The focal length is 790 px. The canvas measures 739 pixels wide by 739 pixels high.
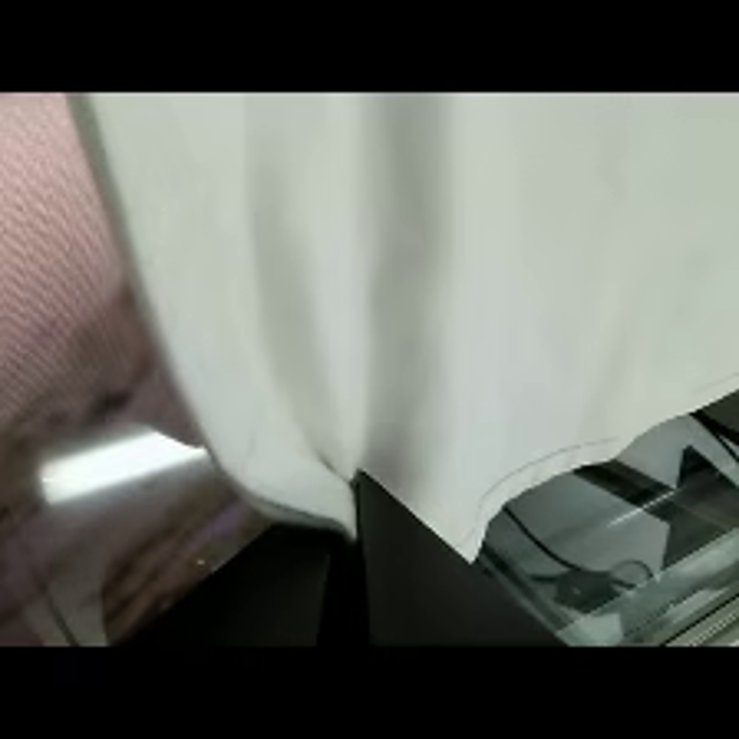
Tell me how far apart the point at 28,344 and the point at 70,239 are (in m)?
0.03

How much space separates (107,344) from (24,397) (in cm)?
2.1

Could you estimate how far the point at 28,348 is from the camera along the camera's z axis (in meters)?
0.17

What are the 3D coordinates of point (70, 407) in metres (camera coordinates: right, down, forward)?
(-0.062, 0.006, 0.181)

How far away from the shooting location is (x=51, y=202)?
153mm

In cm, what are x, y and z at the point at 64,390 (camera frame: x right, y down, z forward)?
(-6.3, 0.2, 17.7)

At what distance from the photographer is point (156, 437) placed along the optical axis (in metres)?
0.20

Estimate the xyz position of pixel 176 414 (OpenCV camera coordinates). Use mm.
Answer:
(-42, 8, 200)

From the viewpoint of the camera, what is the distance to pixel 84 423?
186 mm

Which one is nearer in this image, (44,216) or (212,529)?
(44,216)

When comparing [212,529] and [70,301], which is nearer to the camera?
[70,301]

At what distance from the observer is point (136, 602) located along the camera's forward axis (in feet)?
0.76

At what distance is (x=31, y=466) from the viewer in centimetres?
18.6

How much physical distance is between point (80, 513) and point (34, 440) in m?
0.03

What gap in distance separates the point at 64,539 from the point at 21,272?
0.256 ft

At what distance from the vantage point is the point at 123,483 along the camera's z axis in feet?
0.67

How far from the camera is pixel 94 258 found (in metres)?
0.17

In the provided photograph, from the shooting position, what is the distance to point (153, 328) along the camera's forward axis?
182mm

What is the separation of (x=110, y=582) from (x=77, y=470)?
4.5cm

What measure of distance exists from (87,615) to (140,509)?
0.04 m
